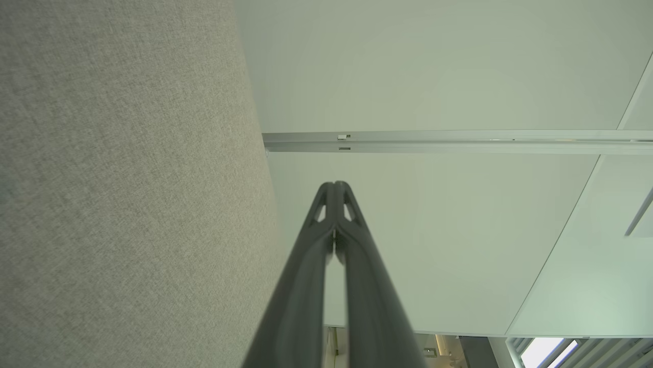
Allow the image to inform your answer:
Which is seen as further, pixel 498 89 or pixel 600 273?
pixel 600 273

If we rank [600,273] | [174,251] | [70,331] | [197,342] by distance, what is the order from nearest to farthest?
1. [70,331]
2. [174,251]
3. [197,342]
4. [600,273]

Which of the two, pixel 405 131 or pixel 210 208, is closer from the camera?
pixel 210 208

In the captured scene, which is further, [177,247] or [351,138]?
[351,138]

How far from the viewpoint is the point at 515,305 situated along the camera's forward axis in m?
1.00

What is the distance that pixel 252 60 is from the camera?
0.59 m

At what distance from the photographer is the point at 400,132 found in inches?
25.82

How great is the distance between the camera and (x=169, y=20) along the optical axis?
0.19 m

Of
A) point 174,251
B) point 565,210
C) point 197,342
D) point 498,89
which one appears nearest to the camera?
point 174,251

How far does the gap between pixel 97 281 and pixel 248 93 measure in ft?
0.86

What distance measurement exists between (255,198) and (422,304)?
992mm

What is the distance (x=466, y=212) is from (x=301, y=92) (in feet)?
2.01

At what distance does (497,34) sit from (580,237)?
0.75m

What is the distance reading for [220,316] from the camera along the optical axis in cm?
26.8

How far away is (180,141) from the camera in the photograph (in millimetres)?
203

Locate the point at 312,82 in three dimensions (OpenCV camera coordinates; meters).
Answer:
(-0.035, -0.231, 0.608)

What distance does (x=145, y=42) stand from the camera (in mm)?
167

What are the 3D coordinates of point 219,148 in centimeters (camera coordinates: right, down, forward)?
(-11.3, -2.9, 26.1)

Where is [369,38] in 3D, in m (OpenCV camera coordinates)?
(0.094, -0.305, 0.546)

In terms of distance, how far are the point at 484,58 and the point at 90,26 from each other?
661 millimetres

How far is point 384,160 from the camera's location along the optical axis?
0.71 m

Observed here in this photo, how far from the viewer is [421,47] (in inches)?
21.52

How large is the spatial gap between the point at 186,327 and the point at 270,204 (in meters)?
0.23
